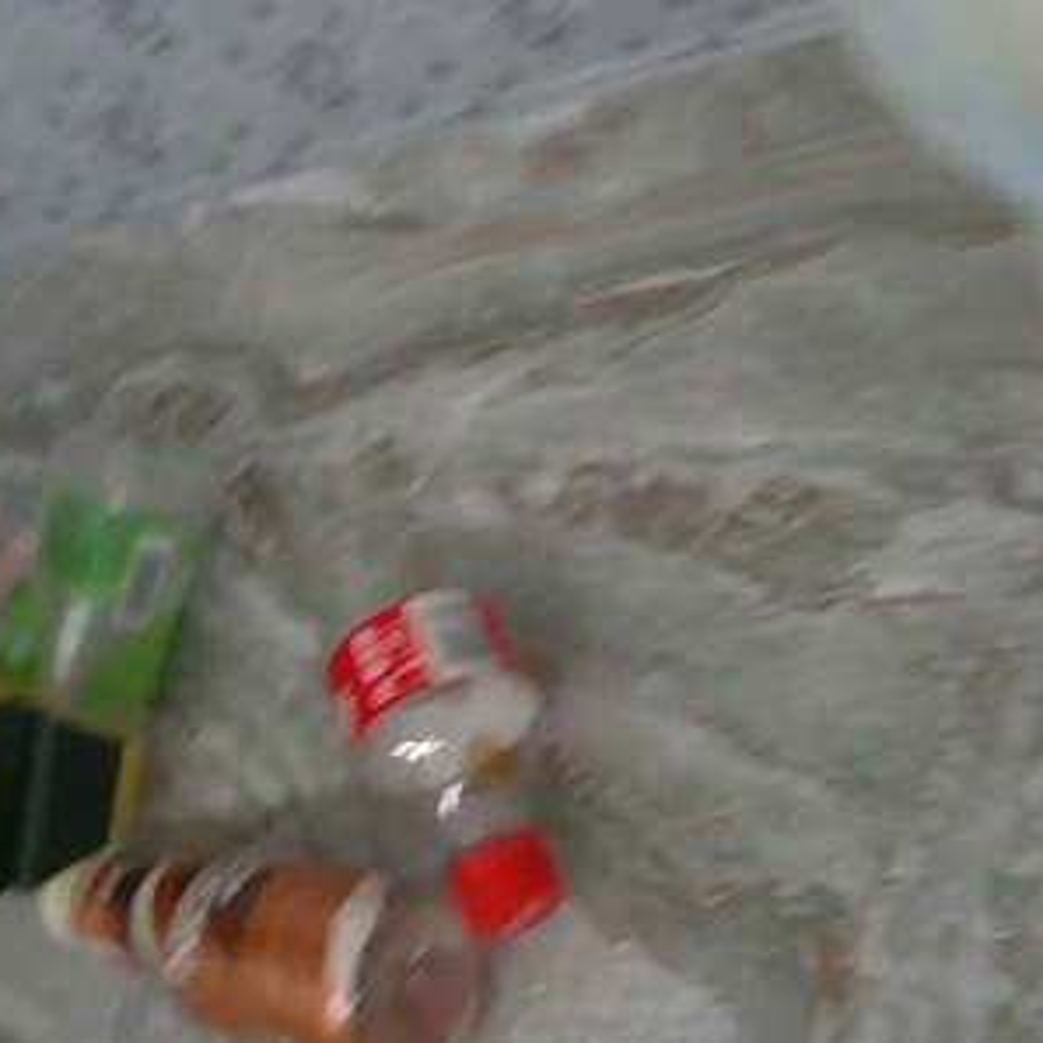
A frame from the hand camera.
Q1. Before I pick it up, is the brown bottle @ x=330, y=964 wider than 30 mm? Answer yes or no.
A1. Yes

